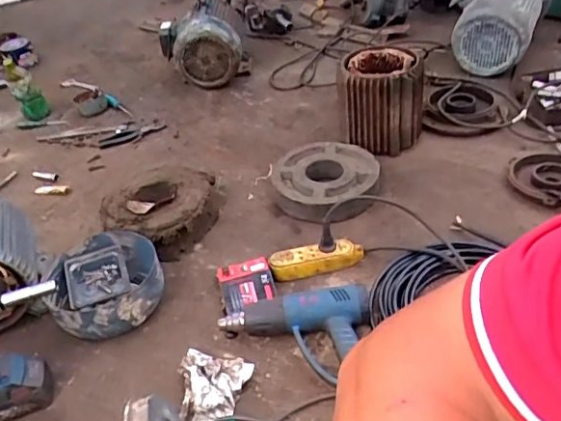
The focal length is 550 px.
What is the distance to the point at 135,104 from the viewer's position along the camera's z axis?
5.938ft

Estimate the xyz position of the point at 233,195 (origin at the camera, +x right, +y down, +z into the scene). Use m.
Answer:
(-0.113, -0.036, 1.327)

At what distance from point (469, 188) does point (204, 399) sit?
2.378 feet

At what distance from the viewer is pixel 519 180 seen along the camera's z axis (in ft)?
3.760

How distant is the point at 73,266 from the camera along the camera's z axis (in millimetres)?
1104

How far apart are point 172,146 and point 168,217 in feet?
1.365

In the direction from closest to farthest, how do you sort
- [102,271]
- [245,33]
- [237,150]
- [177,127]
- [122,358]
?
[122,358] < [102,271] < [237,150] < [177,127] < [245,33]

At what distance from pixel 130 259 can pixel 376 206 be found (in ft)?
1.712

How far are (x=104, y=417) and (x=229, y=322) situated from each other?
253 mm

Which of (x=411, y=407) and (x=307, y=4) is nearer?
(x=411, y=407)

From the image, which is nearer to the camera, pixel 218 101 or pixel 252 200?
pixel 252 200

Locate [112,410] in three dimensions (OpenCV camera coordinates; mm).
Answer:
(-277, 330, 900)

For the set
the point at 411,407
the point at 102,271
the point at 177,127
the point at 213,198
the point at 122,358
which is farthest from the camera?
the point at 177,127

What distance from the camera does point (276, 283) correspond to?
1.061 meters

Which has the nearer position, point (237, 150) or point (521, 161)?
point (521, 161)

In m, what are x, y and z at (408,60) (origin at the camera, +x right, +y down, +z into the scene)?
(0.280, -0.329, 1.208)

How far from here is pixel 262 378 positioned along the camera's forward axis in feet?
2.984

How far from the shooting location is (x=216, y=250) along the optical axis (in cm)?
117.5

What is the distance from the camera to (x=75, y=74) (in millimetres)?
2220

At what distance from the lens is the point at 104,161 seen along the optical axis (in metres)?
1.530

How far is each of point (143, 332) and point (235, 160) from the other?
566 mm

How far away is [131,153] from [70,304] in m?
0.595

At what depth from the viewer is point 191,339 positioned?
0.992 metres
